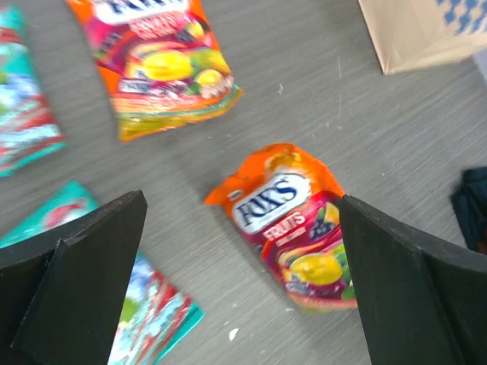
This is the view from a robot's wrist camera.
the bag at [434, 8] horizontal side vs hand: right
the teal mint packet at [144, 337] horizontal side vs hand: left
forward distance from the jaw tips along the approach axis to the bag at [434, 8]: 0.281 m
